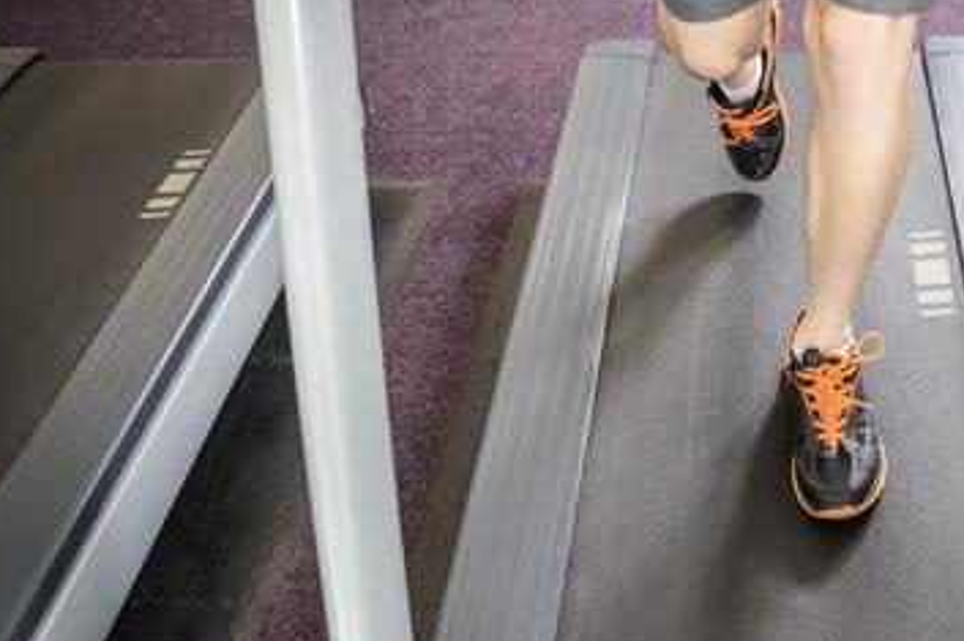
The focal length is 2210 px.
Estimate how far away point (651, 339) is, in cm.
321.0
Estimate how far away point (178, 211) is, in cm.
328.7
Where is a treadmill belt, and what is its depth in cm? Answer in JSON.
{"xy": [752, 568], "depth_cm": 281.5}
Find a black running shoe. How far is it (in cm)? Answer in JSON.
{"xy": [834, 432], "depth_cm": 287.9}
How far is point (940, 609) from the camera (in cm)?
275.4
